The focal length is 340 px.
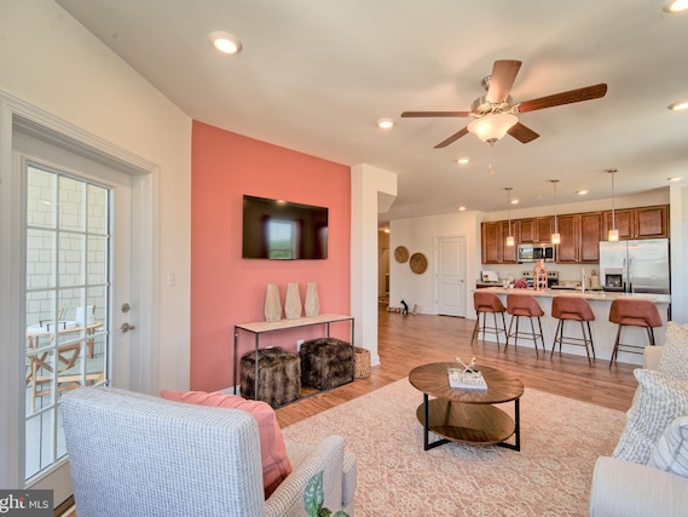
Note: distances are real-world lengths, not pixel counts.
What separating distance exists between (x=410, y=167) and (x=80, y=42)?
3.40 m

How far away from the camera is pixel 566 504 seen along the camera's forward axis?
5.73ft

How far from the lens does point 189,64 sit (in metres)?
2.16

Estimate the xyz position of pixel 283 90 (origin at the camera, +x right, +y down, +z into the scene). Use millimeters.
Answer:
(-434, -1222, 2453)

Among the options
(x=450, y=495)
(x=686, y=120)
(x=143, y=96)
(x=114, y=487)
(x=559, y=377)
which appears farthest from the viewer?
(x=559, y=377)

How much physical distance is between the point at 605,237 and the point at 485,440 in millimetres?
5938

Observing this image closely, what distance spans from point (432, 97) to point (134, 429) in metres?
2.59

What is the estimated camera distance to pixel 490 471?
2044 millimetres

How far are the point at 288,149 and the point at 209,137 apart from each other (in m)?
0.87

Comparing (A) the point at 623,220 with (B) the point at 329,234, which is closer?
(B) the point at 329,234

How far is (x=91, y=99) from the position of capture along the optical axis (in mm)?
1863

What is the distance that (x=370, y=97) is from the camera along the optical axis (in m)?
2.53

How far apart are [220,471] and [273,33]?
2.02 m

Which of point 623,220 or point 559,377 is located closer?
point 559,377

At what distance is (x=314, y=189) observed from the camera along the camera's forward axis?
13.1 ft

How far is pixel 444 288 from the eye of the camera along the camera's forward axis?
828 centimetres

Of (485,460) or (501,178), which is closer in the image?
(485,460)

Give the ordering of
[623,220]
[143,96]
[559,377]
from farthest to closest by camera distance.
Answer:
[623,220]
[559,377]
[143,96]

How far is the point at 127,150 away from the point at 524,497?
122 inches

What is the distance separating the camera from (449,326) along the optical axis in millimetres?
6848

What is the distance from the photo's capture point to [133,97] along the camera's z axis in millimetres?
2234

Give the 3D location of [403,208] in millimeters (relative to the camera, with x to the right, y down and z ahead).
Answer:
(1355, -1123, 7526)

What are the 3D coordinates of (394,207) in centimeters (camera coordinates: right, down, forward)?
(114, -113, 739)
